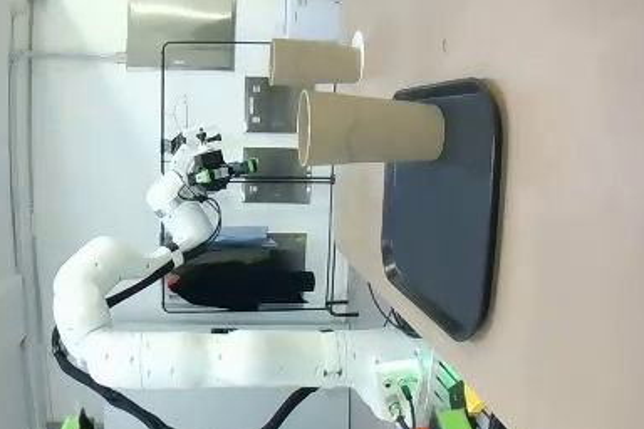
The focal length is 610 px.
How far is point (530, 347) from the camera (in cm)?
47.2
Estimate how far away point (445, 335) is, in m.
0.660
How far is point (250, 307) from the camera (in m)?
4.326
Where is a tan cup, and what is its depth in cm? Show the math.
Location: (342, 129)
Opposite edges: (370, 98), (370, 161)
Span in the image = 161 − 98 = 63 px
Actual span ≈ 7.0 cm
Depth = focal length × actual span / span in the image = 610 × 7.0 / 63 = 67.8 cm
